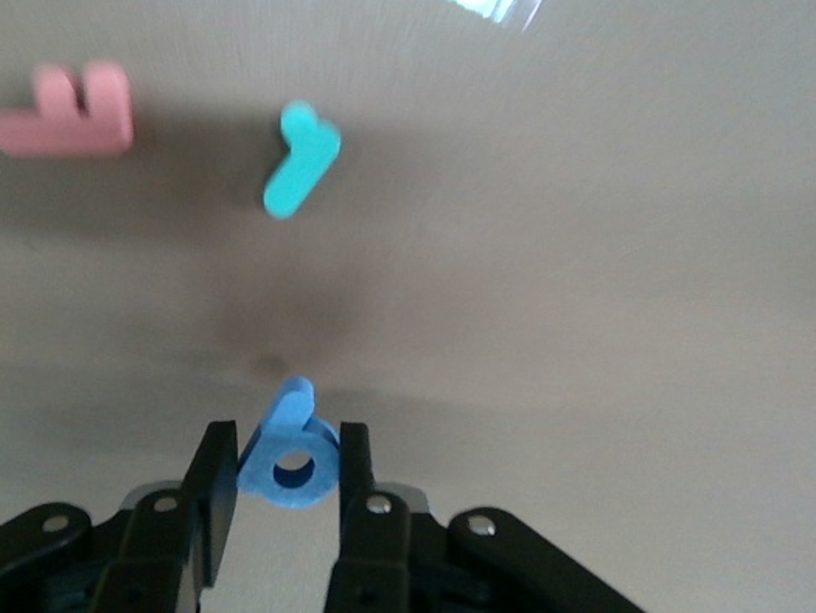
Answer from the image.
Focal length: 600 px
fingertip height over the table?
16 mm
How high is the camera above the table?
156 mm
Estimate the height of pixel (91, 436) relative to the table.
0 mm
